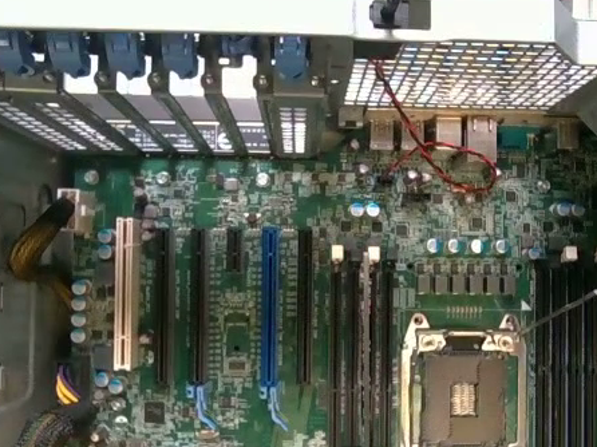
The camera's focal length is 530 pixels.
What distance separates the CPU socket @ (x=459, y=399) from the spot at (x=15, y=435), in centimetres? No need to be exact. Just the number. 24
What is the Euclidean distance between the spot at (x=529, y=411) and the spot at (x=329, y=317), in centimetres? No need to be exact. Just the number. 13
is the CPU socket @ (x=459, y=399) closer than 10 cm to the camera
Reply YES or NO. NO
